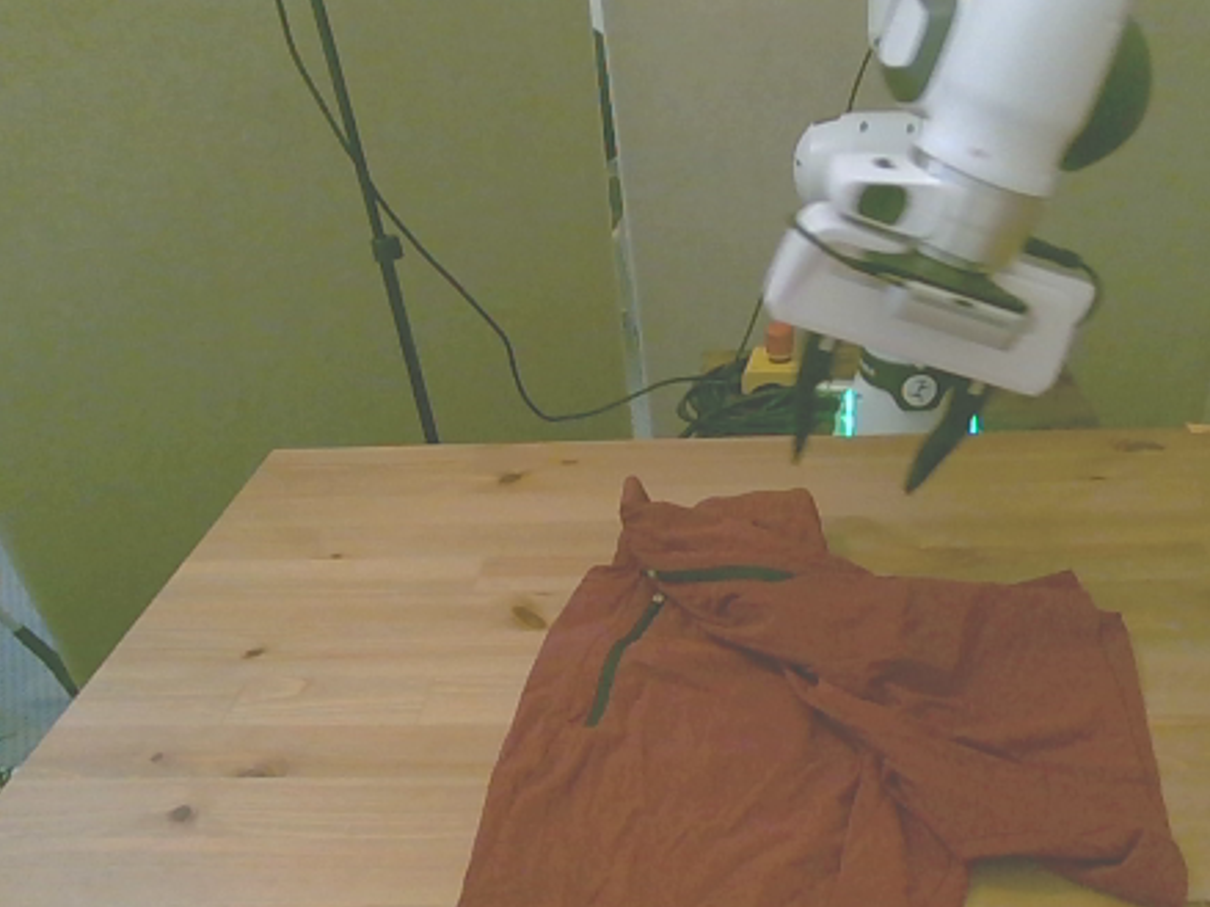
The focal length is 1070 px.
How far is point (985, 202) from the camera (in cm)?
62.0
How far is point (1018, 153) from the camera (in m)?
0.609
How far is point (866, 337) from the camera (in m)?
0.690
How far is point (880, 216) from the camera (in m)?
0.632
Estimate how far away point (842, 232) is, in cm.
64.3
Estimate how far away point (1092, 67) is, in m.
0.587
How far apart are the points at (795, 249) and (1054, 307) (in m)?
0.172
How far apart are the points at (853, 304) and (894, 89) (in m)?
0.139
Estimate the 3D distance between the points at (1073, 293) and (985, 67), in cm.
15.9
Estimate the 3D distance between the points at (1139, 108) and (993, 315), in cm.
17.0
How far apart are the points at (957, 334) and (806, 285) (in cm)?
10.6
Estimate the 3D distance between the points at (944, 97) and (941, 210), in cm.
7.0
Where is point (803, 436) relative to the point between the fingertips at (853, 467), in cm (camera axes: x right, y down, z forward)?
-3.7, -1.9, -2.9
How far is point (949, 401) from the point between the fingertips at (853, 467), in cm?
8.4
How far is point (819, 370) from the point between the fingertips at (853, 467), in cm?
8.7
